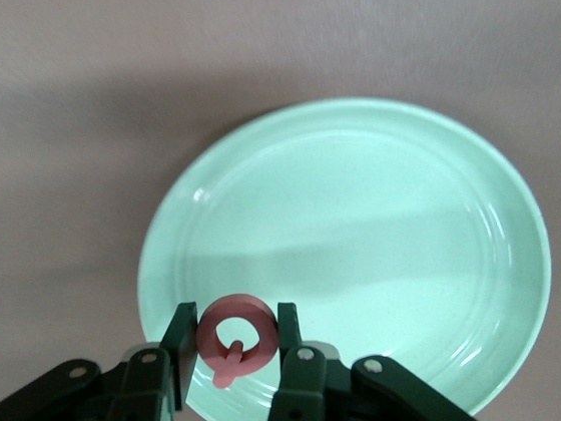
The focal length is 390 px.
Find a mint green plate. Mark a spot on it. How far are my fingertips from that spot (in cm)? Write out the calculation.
Where the fingertips would meet: at (236, 323), depth: about 16.4 cm
Mint green plate: at (370, 213), depth: about 19.8 cm
Ahead = object depth - fingertip depth = 19.8 - 16.4 = 3.4 cm
Right of the fingertips: about 6.6 cm
Down from the fingertips: about -4.4 cm
Total distance = sqrt(ahead^2 + right^2 + down^2) = sqrt(3.4^2 + 6.6^2 + (-4.4)^2) = 8.6 cm
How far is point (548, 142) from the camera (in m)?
0.190
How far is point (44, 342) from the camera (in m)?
0.226
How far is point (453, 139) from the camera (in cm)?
17.2
